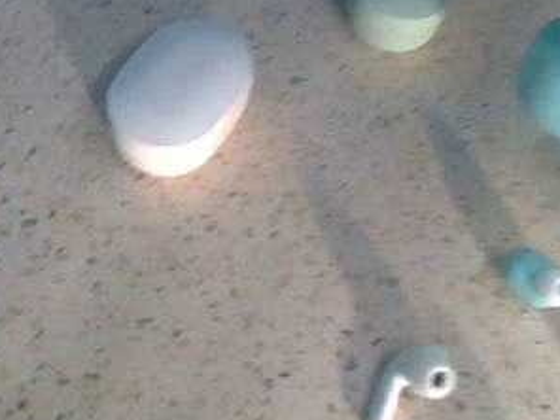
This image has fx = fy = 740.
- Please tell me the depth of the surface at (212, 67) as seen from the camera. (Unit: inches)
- Approx. 9.8 inches
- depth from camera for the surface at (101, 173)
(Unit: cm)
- Approx. 25.5 centimeters
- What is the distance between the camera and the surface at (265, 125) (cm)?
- Approx. 27.3 centimeters
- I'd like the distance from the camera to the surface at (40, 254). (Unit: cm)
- Approx. 23.9 centimeters
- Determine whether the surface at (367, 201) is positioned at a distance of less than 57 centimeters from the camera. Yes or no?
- Yes
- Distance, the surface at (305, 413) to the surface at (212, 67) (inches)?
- Approx. 4.6 inches
